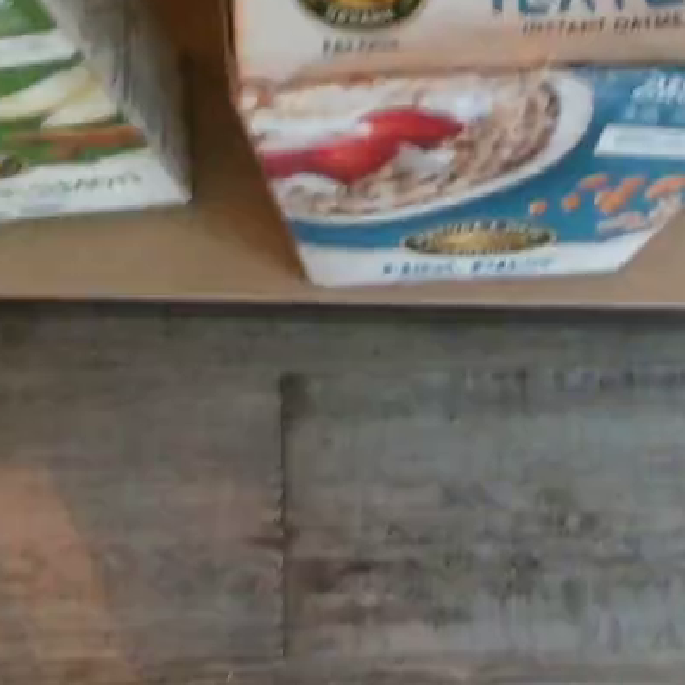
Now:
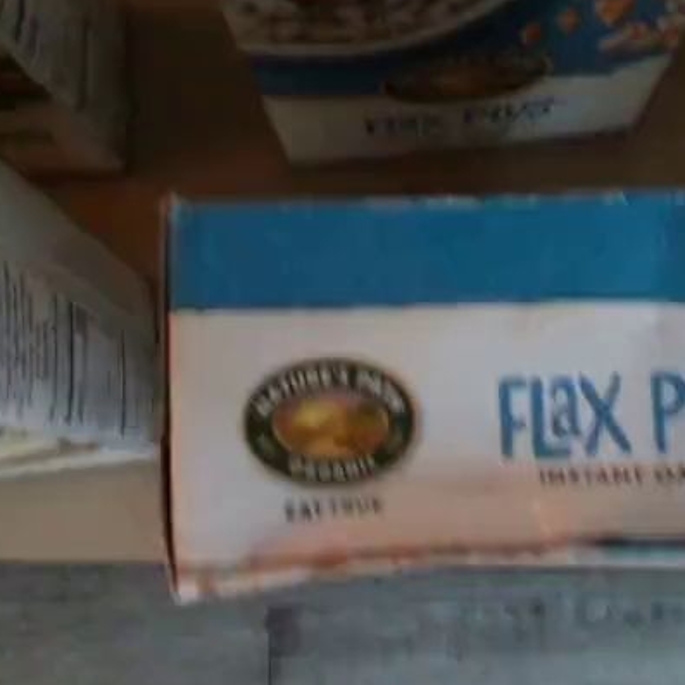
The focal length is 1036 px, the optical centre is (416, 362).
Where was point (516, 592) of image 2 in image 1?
[502, 362]
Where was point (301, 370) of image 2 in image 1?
out of view
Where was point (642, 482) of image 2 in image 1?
[604, 30]
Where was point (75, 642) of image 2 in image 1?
[106, 405]
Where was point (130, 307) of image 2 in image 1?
[163, 52]
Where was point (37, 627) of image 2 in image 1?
[72, 391]
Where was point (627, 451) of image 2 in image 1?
[592, 7]
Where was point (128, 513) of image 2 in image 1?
[160, 254]
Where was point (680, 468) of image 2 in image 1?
[634, 19]
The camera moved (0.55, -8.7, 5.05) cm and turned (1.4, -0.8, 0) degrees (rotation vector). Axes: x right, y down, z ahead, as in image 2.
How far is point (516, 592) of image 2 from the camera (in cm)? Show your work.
Same point in image 1: (502, 362)
Lens distortion: small
Without the rotation = (502, 362) rotated by (-1.4, 0.8, 0) degrees = (517, 387)
Parallax in y = 387 - 592 = -205 px
Pixels from centre = 387 - 362 = 25 px
Depth = (focal length * move down - pixels from centre * move ahead) / parallax = (1036 * (-8.7) - 25 * 5.05) / (-205) = (-9013.2 - 126.25) / (-205) = -9139.45 / (-205) = 44.6 cm
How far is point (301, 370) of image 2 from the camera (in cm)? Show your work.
Same point in image 1: out of view, so can't triangulate
Depth by eye ≈ 17.7 cm
